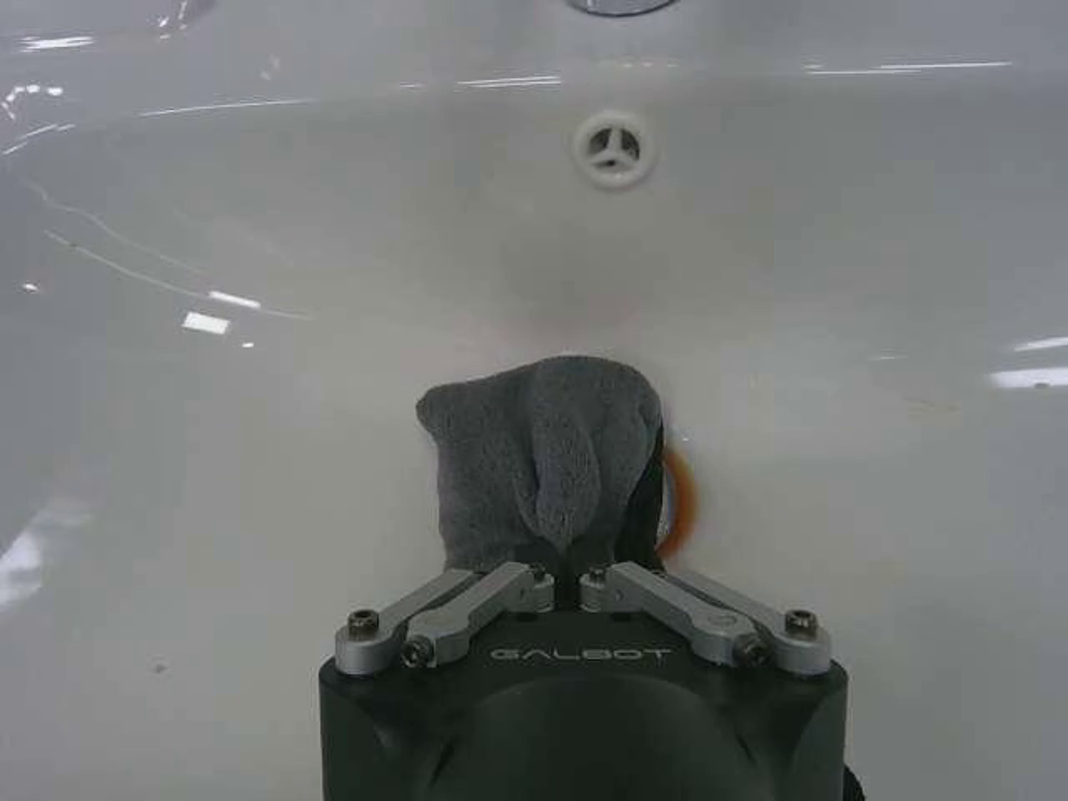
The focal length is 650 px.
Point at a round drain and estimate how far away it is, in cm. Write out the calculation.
Pixel: (613, 151)
Edge pixels: (579, 167), (647, 133)
Size in the image = √((647 - 579)² + (167 - 133)²) = 76 px
Physical size ≈ 2.7 cm
Distance from the camera = focal length × physical size / size in the image = 650 × 2.7 / 76 = 23.1 cm
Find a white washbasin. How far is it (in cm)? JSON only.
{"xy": [831, 274], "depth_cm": 24.3}
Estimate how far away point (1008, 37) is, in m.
0.198
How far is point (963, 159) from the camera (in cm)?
20.5
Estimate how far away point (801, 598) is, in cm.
24.2
